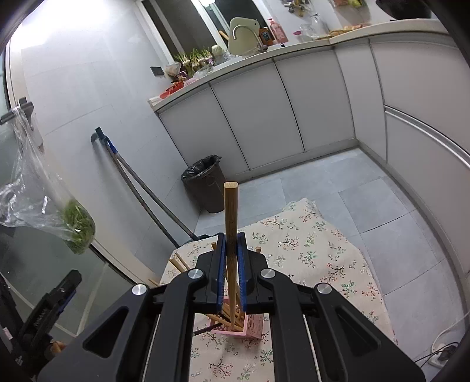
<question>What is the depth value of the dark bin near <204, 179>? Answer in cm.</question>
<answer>104.1 cm</answer>
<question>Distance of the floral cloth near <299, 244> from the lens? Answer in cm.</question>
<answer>43.4 cm</answer>
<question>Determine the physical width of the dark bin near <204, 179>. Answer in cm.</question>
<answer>25.0 cm</answer>
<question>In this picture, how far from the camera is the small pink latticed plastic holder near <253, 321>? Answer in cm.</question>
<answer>27.7 cm</answer>
